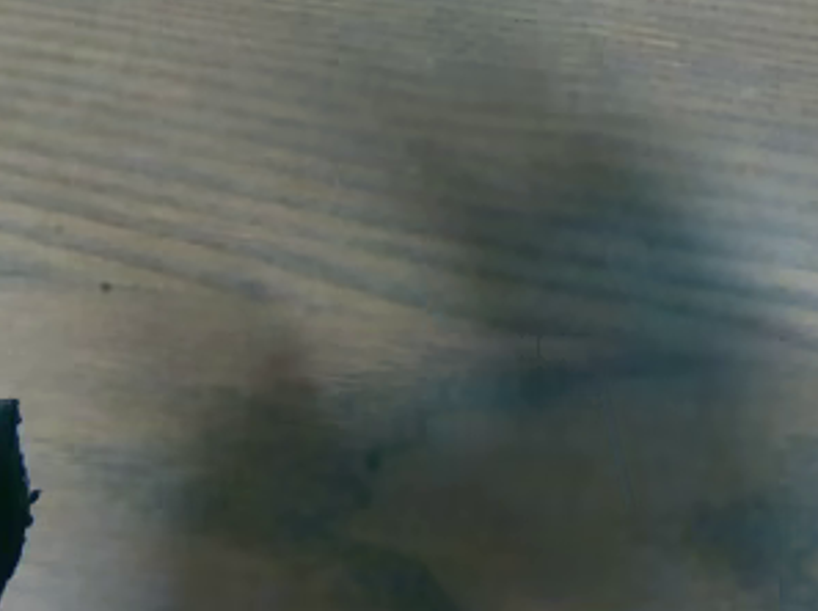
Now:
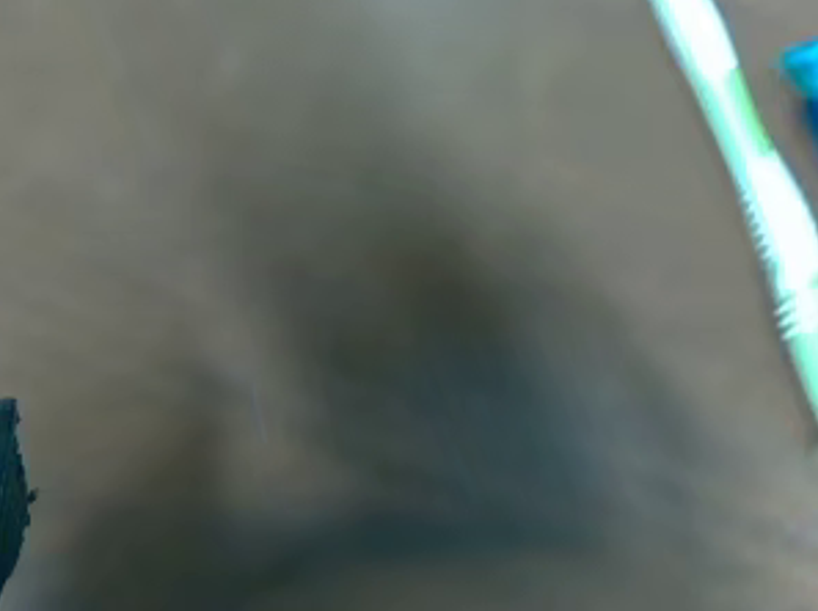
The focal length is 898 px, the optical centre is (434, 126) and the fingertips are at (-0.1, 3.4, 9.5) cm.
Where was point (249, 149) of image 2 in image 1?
[300, 30]
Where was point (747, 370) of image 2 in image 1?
out of view
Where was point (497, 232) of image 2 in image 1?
[576, 66]
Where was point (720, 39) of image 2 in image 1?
out of view
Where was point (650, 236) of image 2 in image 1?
[744, 41]
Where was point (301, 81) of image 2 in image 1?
out of view
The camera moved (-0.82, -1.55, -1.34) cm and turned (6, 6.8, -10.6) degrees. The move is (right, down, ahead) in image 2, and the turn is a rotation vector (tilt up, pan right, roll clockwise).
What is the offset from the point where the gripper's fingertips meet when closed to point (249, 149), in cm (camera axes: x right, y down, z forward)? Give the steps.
Match in image 1: (300, 30)
Lens distortion: small
With the camera's turn undone = (300, 30) rotated by (-6, -6.8, 10.6) degrees = (202, 89)
Shift in y = 89 - 149 = -60 px
Pixels from centre = 89 - 126 = -37 px
Depth = (focal length * move down - pixels from centre * move ahead) / shift = (898 * (-1.55) - (-37) * (-1.34)) / (-60) = (-1391.9 - 49.58) / (-60) = -1441.48 / (-60) = 24.0 cm
Right of the camera = (x - centre x) * depth / focal length = (249 - 434) * 24.0 / 898 = -4.9 cm
Down from the camera = (y - centre y) * depth / focal length = (149 - 126) * 24.0 / 898 = 0.6 cm
Offset = (right, down, depth) - fingertips = (-4.9, 0.6, 24.0) - (-0.1, 3.4, 9.5) = (-4.8, -2.8, 14.5) cm
Would the fingertips close on that exact spot? no
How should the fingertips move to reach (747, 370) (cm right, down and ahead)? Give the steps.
Match in image 1: out of view, so can't triangulate
Depth by eye ≈ 22.7 cm
Right of the camera = (x - centre x) * depth / focal length = (747 - 434) * 22.7 / 898 = 7.9 cm
Down from the camera = (y - centre y) * depth / focal length = (370 - 126) * 22.7 / 898 = 6.2 cm
Offset = (right, down, depth) - fingertips = (7.9, 6.2, 22.7) - (-0.1, 3.4, 9.5) = (8.0, 2.8, 13.2) cm
Would the fingertips close on that exact spot? no
